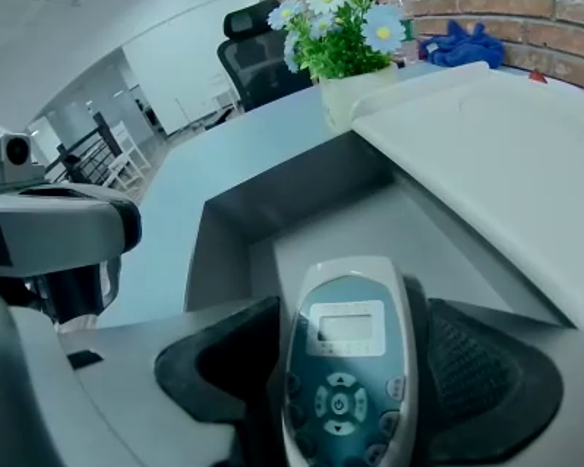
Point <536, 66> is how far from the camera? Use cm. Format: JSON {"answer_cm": 18.3}
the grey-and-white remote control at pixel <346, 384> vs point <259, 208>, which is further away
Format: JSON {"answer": "point <259, 208>"}
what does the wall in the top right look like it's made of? It looks like brick.
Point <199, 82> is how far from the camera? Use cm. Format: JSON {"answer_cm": 349.2}
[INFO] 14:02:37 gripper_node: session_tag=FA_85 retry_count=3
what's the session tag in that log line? FA_85
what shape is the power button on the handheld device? The power button is round.
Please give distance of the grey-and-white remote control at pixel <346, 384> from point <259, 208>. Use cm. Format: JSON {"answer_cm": 12.4}
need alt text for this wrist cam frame A robot gripper holds a remote control over an open grey container on a table, with a flower pot behind.
